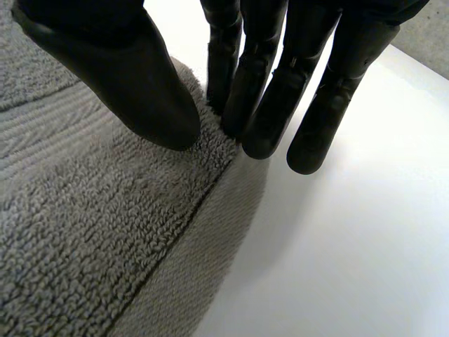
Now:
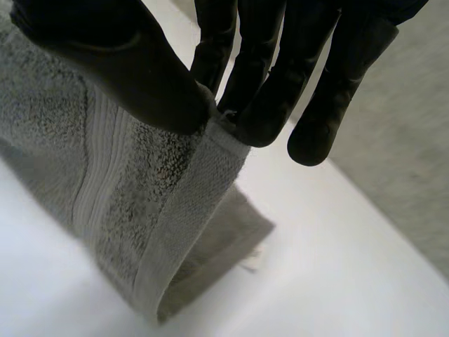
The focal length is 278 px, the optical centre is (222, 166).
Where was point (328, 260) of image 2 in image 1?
out of view
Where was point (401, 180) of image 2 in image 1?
out of view
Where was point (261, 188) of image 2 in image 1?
[437, 169]
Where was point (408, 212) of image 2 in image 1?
out of view
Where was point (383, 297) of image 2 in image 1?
out of view
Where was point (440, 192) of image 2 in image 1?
out of view
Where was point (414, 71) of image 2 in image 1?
out of view
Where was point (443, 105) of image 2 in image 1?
out of view
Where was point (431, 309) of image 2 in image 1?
out of view
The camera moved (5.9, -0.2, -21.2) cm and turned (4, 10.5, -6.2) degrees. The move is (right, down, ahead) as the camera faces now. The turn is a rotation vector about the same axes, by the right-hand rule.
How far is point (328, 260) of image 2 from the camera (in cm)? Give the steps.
Same point in image 1: out of view, so can't triangulate
Depth ≈ 41.0 cm
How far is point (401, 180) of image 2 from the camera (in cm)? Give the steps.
Same point in image 1: out of view, so can't triangulate
Depth ≈ 60.3 cm
